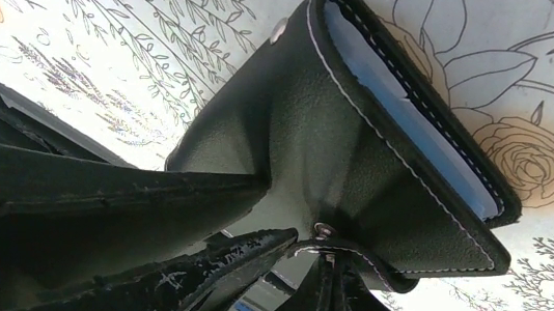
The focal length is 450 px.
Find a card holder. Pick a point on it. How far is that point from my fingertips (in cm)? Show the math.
Where the fingertips would meet: at (334, 261), depth: about 14.9 cm
Card holder: at (328, 120), depth: about 10.6 cm
Forward = object depth - fingertip depth = 10.6 - 14.9 = -4.3 cm
Right of the fingertips: about -0.1 cm
Down from the fingertips: about -3.8 cm
Total distance = sqrt(forward^2 + right^2 + down^2) = sqrt((-4.3)^2 + (-0.1)^2 + (-3.8)^2) = 5.7 cm
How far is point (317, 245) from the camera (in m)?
0.139
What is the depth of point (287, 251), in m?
0.134
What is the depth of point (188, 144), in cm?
14.7
